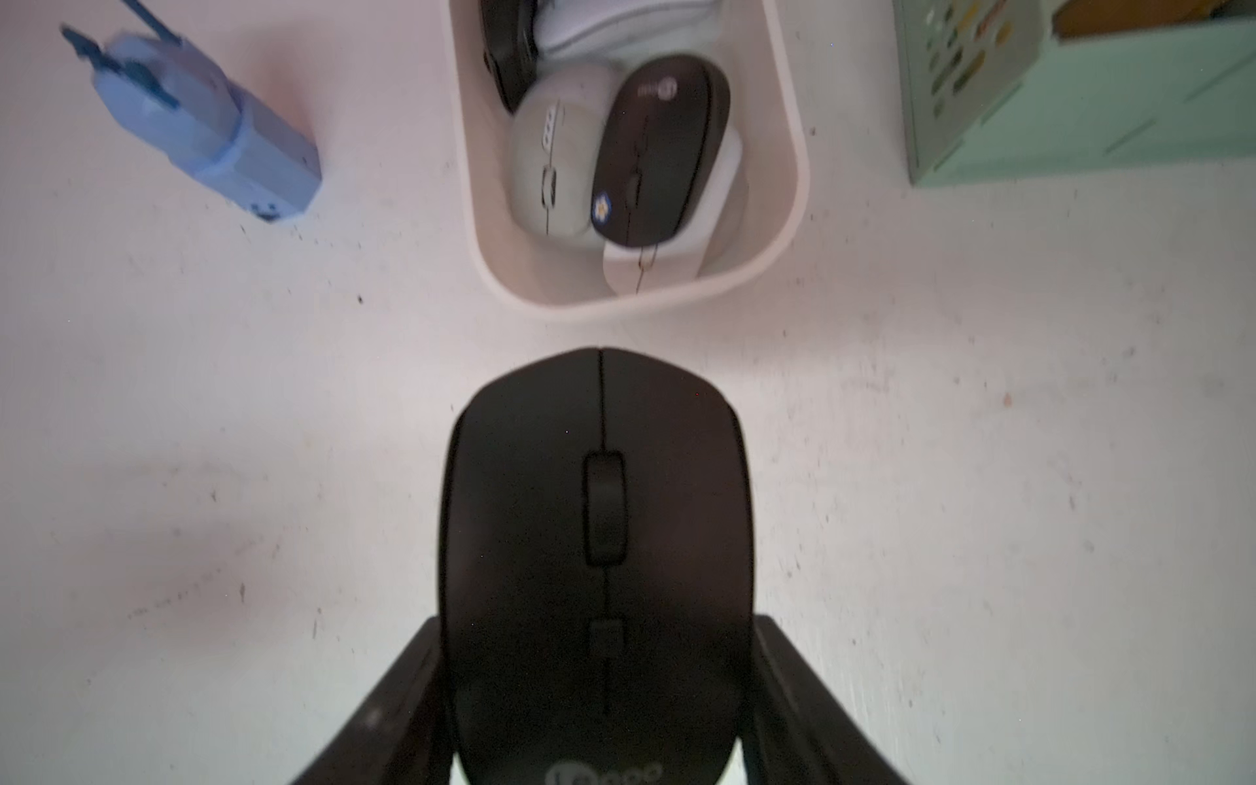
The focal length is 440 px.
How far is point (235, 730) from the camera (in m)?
0.276
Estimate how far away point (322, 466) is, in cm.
28.6
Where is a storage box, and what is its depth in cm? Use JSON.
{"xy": [1018, 102], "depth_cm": 19.2}
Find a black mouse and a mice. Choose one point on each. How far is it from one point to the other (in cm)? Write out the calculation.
Black mouse: at (674, 102), depth ≈ 21.7 cm
Mice: at (599, 541), depth ≈ 7.2 cm
Gap in the image plane ≈ 16.0 cm
Depth gap = 21.7 - 7.2 = 14.5 cm
Distance = sqrt(gap in the image plane^2 + depth gap^2) = sqrt(16.0^2 + 14.5^2) = 21.6 cm
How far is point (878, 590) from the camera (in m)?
0.241
